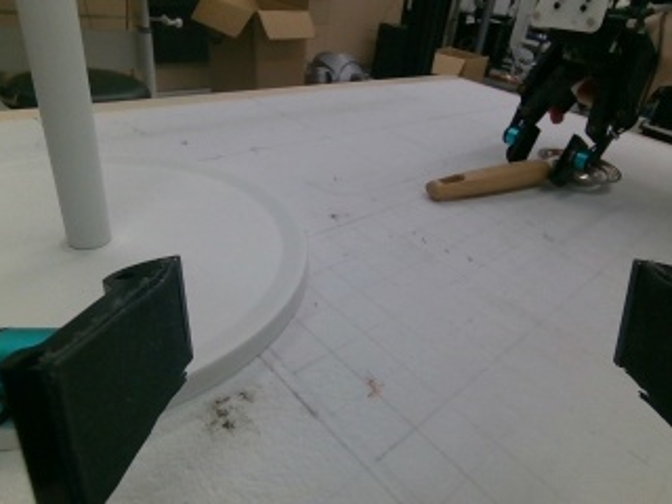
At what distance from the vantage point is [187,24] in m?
2.442

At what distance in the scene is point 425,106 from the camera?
23.91 inches

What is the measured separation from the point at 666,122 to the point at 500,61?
4.162 feet

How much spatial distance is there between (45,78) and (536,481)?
0.236 metres

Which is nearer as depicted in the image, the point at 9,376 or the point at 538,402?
the point at 9,376

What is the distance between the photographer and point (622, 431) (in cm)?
17.9

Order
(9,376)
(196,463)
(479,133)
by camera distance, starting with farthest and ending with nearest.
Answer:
(479,133) → (196,463) → (9,376)

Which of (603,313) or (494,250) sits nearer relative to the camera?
(603,313)

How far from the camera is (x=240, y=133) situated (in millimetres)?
423

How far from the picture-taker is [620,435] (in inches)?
7.01

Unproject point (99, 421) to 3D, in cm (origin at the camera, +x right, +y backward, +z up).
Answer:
(-3.3, -6.5, -2.4)

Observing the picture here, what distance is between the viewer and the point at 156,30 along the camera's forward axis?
235.8 centimetres

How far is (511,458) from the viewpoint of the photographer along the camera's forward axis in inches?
6.41

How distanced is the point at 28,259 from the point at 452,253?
22.5cm

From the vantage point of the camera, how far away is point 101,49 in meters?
1.888

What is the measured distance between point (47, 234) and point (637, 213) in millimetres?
432

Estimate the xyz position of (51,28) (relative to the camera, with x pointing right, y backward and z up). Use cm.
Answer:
(-10.5, -17.2, 8.2)
